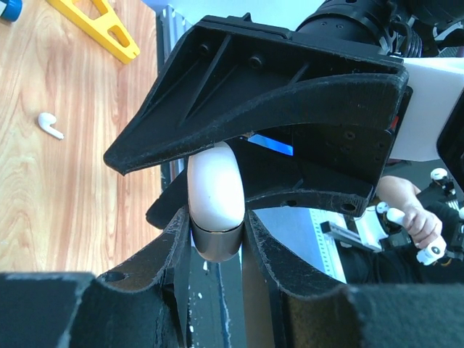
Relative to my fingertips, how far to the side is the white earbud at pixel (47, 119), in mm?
My estimate is 181 mm left.
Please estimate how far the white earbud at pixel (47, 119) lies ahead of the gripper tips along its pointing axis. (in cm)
About 17.1 cm, forward only.
